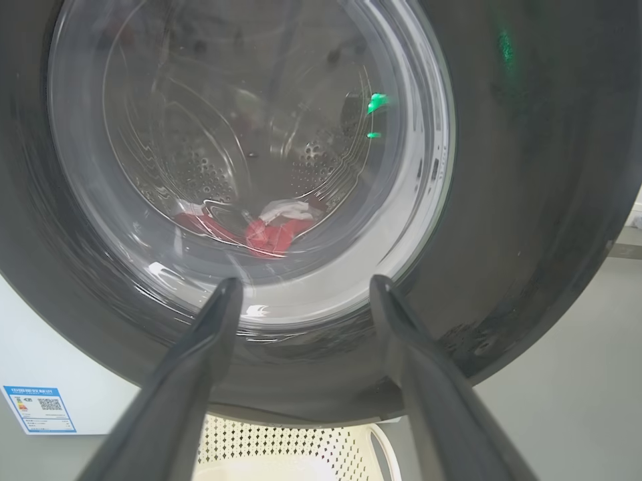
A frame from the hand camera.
Let me check the distance from the clothes at (271, 235) to the spot at pixel (175, 98). (in cm) Just the number.

18.3

what is distance of the clothes at (271, 235) to the camera
(in cm) Just the number.

41.1

What's the range from the camera to the spot at pixel (611, 455)? (in cm) Just the number.

62.3

From this vantage point, how far off is the spot at pixel (101, 203)? (in cm) Just the number.

32.1

